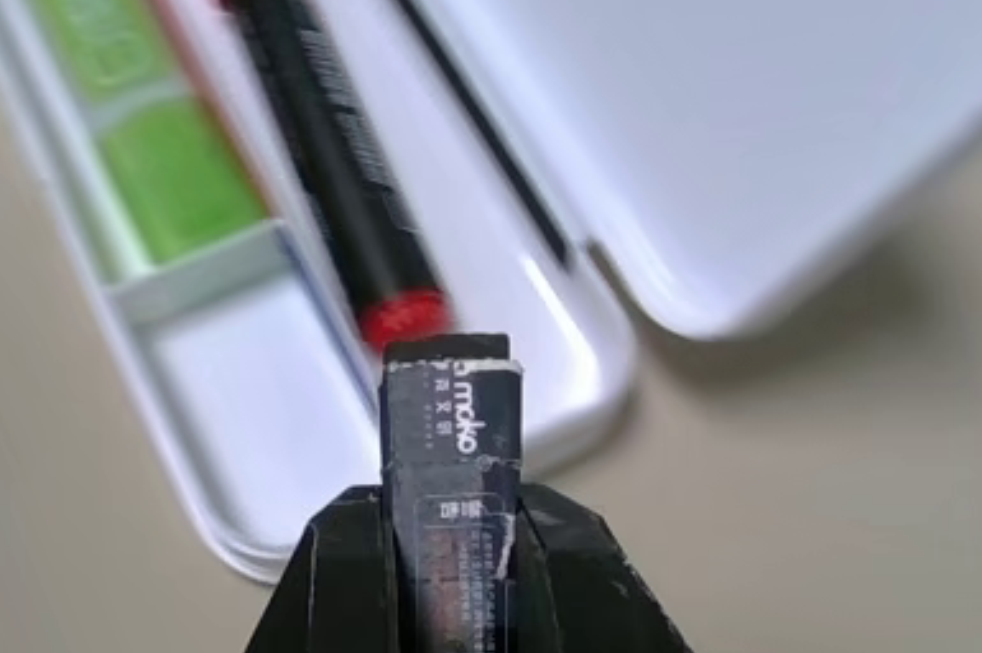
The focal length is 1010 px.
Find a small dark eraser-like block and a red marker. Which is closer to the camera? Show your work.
Small dark eraser-like block: at (452, 388), depth ≈ 11.7 cm
Red marker: at (363, 215), depth ≈ 18.9 cm
Compare the depths: 11.7 < 18.9
Closer to the camera: small dark eraser-like block
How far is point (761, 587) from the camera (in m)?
0.18
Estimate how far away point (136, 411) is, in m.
0.19
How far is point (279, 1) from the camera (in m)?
0.20
